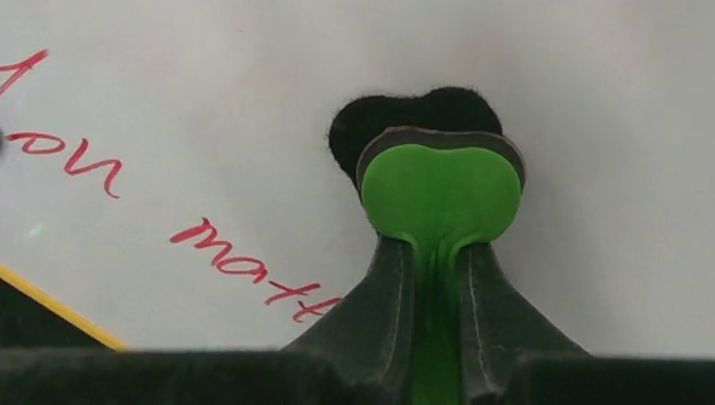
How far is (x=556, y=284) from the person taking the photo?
0.165m

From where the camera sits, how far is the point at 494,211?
4.76 inches

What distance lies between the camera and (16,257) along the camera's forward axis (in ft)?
0.761

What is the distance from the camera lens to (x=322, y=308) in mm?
194

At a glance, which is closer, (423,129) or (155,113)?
(423,129)

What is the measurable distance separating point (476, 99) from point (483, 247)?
0.117ft

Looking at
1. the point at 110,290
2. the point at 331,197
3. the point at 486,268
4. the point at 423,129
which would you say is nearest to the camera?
the point at 486,268

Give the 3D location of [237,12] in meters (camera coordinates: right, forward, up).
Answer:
(-0.028, 0.146, 0.044)

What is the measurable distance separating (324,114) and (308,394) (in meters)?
0.121

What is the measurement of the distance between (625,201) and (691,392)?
4.91 inches

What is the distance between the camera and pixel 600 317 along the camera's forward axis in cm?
16.6

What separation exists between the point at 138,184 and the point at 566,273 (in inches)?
4.88

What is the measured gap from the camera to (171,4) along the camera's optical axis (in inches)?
5.94

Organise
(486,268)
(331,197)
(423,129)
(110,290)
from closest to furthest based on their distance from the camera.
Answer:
1. (486,268)
2. (423,129)
3. (331,197)
4. (110,290)

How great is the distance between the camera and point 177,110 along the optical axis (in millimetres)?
168

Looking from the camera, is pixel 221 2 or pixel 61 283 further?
pixel 61 283

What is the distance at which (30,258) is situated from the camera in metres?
0.229

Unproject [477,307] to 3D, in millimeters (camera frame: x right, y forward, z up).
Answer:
(19, 94, -16)

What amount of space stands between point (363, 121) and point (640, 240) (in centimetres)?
7.6

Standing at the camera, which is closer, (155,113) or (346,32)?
(346,32)

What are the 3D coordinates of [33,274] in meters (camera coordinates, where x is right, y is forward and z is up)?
(-0.111, 0.235, -0.024)

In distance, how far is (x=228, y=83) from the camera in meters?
0.159

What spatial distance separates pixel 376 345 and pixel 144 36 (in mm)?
112
